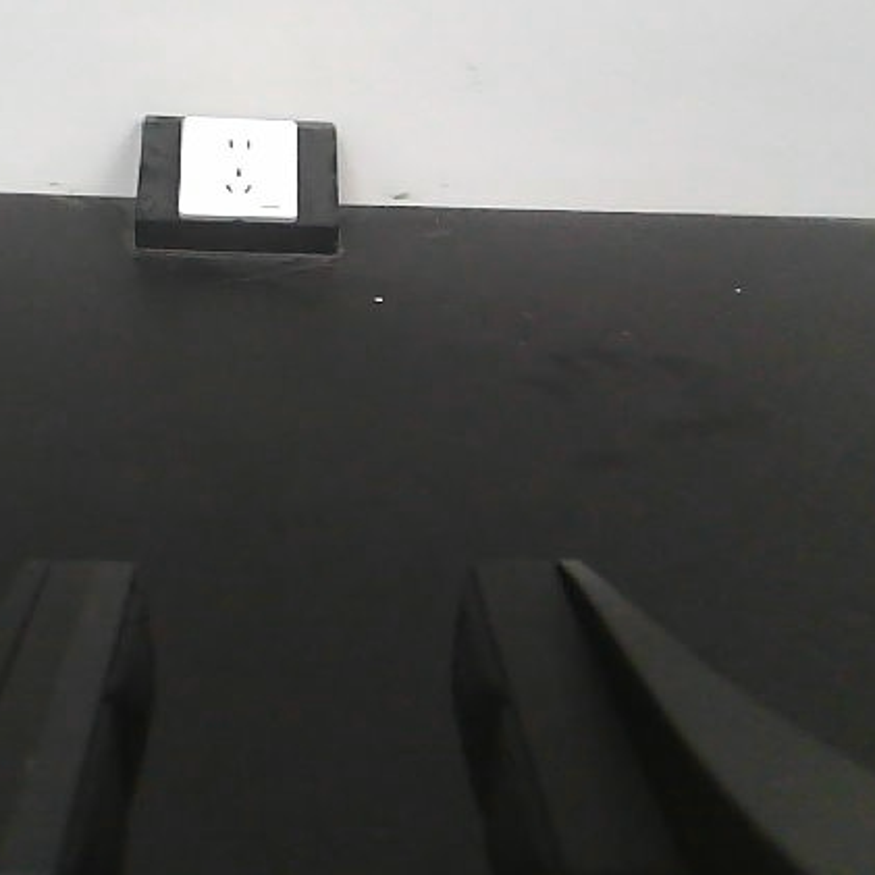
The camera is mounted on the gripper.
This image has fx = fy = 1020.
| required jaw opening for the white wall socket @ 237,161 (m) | 0.086 |
